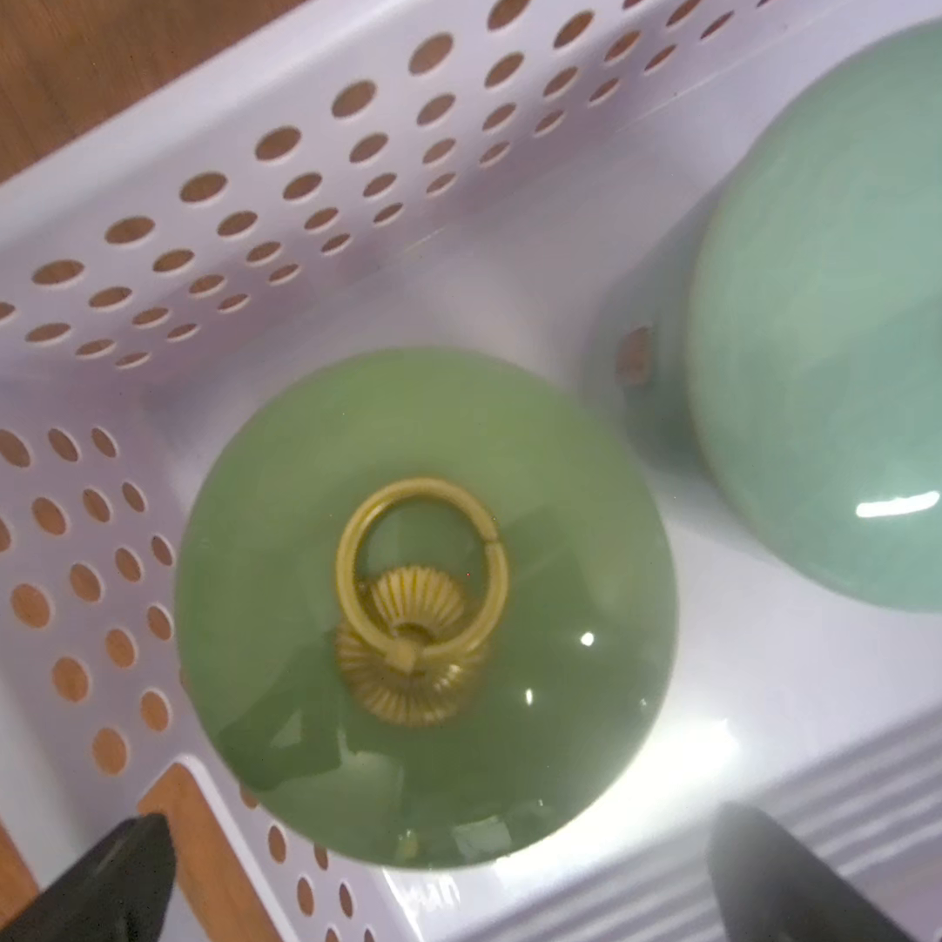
**Question:** Tell me the x, y and z of the teal tea canister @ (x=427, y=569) as seen from the camera, in centimeters, with x forward, y left, z up.
**Answer:** (8.3, 0.3, -0.9)

